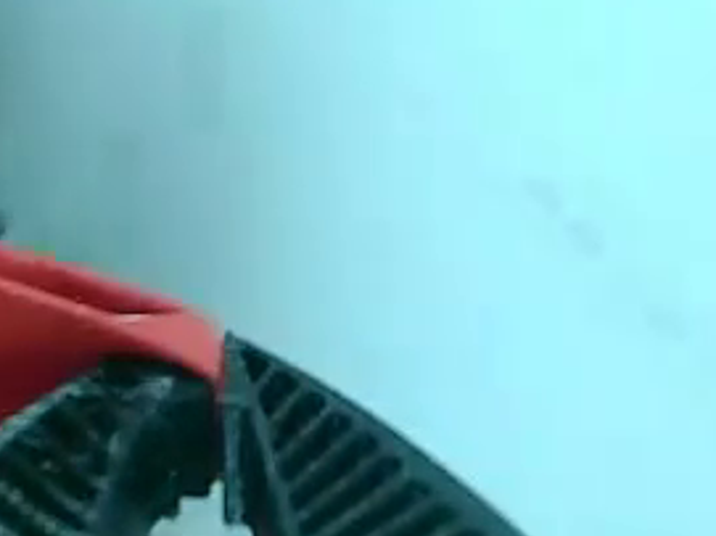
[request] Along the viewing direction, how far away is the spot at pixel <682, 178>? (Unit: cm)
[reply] It's roughly 57.9 centimetres from the lens.
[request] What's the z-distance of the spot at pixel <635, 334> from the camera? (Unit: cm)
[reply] Maybe 59.2 centimetres.
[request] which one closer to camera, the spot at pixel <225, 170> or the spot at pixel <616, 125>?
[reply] the spot at pixel <616, 125>
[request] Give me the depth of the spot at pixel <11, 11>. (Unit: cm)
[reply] About 120.6 centimetres from the camera.
